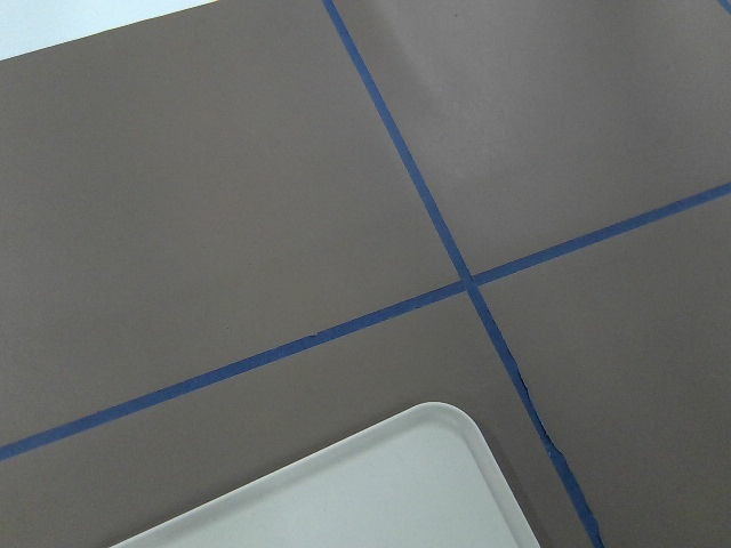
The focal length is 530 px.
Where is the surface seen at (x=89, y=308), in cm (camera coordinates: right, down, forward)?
(-22.4, 2.6, 43.0)

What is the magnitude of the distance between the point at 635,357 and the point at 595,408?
0.053 metres

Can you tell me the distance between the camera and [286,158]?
1.600 ft

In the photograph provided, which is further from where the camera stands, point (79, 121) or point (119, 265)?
point (79, 121)

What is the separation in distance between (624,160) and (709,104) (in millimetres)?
115

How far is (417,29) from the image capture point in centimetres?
55.1

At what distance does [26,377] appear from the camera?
408mm

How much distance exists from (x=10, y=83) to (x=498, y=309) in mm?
521

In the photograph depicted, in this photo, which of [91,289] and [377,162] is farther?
[377,162]

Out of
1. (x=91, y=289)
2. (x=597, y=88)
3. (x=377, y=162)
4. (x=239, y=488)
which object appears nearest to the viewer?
(x=239, y=488)

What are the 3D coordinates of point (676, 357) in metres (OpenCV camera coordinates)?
(0.240, 0.062, 0.409)

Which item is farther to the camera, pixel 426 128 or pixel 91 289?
pixel 426 128

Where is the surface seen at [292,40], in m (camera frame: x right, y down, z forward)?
(-0.075, -0.244, 0.546)

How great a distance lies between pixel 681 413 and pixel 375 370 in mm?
229

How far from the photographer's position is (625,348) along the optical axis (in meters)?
0.412

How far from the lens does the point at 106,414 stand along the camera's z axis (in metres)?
0.396

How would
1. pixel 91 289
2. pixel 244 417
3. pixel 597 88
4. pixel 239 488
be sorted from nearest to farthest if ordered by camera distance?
pixel 239 488 < pixel 244 417 < pixel 91 289 < pixel 597 88

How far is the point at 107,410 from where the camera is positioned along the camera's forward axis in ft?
1.305

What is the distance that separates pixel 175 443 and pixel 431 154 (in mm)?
323

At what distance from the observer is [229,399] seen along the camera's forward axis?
40.0cm

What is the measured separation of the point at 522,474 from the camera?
0.376m

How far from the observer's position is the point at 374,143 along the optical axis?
1.620 feet

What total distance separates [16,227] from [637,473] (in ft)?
1.759
